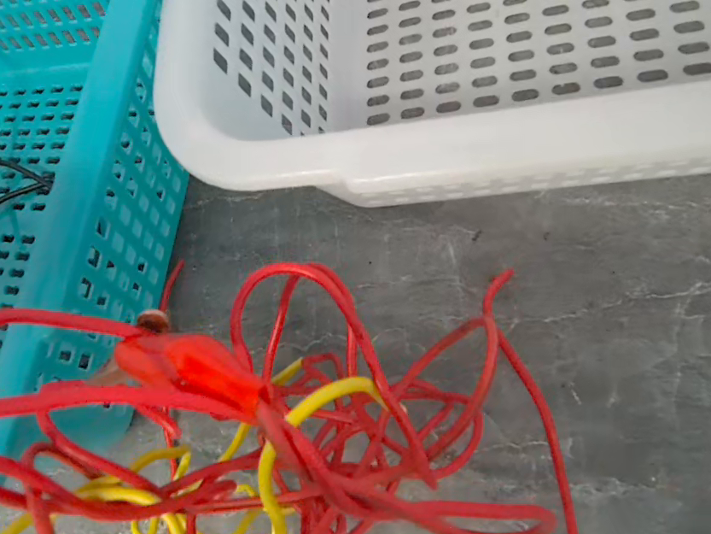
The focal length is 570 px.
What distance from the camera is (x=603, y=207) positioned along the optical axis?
23.9cm

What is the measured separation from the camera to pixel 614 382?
8.61 inches

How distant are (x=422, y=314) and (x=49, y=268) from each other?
144mm

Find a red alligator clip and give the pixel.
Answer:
[195,366]

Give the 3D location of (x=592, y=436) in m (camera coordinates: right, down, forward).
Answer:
(0.082, 0.056, 0.215)

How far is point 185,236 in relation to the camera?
278 millimetres

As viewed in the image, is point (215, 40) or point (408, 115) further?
point (408, 115)

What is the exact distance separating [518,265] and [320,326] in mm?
84

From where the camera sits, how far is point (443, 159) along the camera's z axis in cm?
14.4

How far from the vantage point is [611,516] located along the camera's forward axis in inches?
8.11

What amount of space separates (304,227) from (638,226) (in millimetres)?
135

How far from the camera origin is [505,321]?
23.3 cm

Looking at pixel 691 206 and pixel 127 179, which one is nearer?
pixel 127 179

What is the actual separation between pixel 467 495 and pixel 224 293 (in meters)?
0.13

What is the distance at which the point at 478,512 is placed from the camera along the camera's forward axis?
20.5 cm

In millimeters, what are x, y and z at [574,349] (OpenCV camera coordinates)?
(79, 28, 225)

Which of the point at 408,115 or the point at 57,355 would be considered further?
the point at 408,115

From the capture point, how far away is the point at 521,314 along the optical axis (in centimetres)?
23.3
